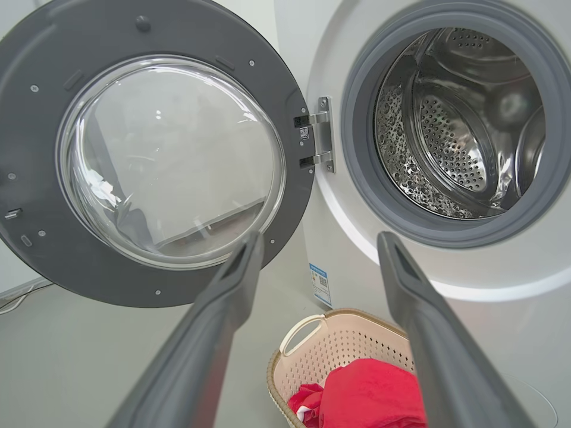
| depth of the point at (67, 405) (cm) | 61.6 |
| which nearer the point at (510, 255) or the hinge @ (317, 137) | point at (510, 255) |
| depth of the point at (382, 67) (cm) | 44.0 |
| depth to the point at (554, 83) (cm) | 25.9 |
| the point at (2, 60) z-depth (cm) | 30.6 |
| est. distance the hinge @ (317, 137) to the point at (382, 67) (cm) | 14.6 |
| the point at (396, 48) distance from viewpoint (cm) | 39.5 |
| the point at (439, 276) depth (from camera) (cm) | 43.1 |
